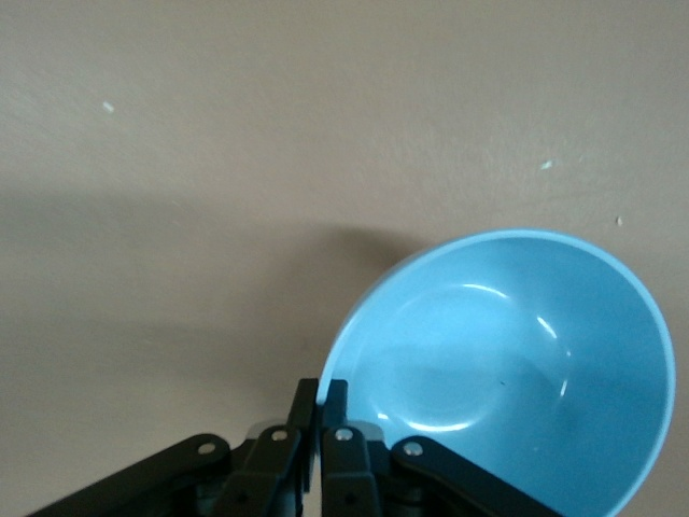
camera depth of the surface at (37, 431) - 0.23 meters
camera range to the surface at (619, 57) - 0.23 meters
distance camera to the surface at (416, 480) - 0.10 meters
nearer item, the surface at (310, 327) vs the surface at (472, 483) - the surface at (472, 483)
the surface at (224, 304) distance to camera - 0.23 meters
the surface at (156, 108) distance from lens - 0.21 meters
d(the surface at (156, 108), the surface at (310, 327)) - 0.14 meters
true distance the surface at (416, 480) to the surface at (37, 431) - 0.24 meters
